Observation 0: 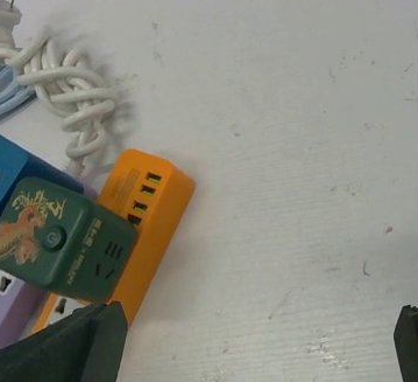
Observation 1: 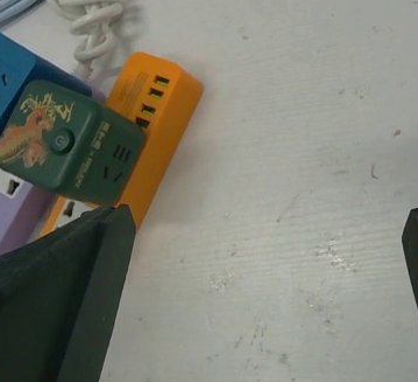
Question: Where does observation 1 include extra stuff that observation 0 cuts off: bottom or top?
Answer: bottom

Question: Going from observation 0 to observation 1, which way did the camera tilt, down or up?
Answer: down

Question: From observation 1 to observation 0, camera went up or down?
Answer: up

